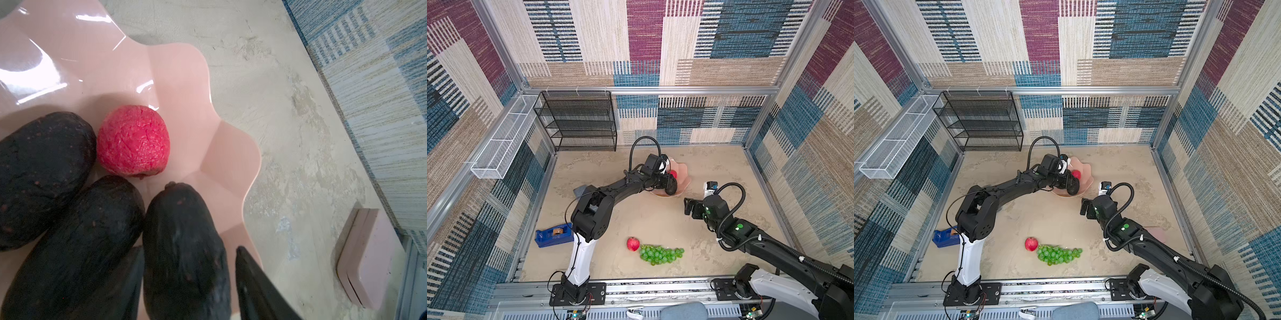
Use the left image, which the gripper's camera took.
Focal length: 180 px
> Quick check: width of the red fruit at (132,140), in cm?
approximately 5.0 cm
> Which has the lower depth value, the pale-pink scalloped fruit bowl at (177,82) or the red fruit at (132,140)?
the red fruit
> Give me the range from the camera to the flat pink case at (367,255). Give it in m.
approximately 0.277 m
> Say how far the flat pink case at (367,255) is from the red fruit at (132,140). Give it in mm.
approximately 383 mm
